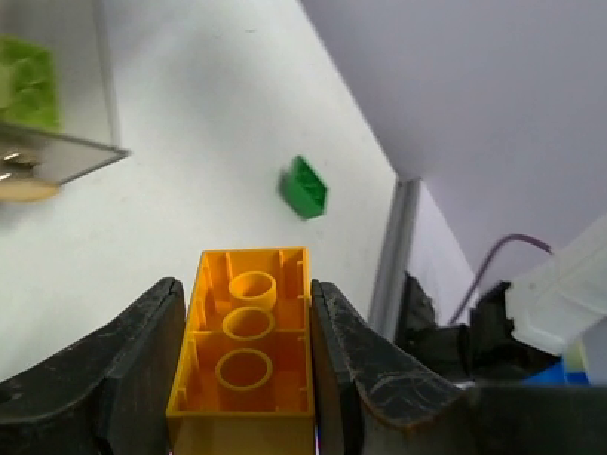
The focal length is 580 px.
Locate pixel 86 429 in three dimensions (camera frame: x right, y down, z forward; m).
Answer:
(-0.026, 0.024, 0.067)

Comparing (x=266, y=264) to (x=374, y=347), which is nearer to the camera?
(x=374, y=347)

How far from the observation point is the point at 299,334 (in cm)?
13.7

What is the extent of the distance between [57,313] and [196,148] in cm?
17.3

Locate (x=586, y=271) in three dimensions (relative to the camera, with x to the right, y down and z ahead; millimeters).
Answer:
(223, 35, 471)

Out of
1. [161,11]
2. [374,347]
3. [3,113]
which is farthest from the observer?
[161,11]

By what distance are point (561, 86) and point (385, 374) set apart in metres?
0.711

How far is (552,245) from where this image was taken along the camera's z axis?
33.85 inches

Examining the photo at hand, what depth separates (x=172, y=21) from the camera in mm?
436

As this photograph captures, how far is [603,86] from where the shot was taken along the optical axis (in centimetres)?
69.6

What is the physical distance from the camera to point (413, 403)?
0.240 feet

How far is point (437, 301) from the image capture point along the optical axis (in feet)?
2.497

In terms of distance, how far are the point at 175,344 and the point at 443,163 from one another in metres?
0.728

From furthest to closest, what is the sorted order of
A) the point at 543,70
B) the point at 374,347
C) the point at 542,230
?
the point at 542,230 → the point at 543,70 → the point at 374,347

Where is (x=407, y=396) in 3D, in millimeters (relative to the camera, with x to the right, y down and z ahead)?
(13, 22, 76)

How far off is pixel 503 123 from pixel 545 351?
12.91 inches

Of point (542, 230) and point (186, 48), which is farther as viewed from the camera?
point (542, 230)

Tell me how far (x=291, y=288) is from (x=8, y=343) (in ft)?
0.567

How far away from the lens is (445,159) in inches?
31.66

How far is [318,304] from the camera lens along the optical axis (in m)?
0.124

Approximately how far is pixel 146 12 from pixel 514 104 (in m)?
0.493

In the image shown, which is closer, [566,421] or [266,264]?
[566,421]

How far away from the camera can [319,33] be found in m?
0.719
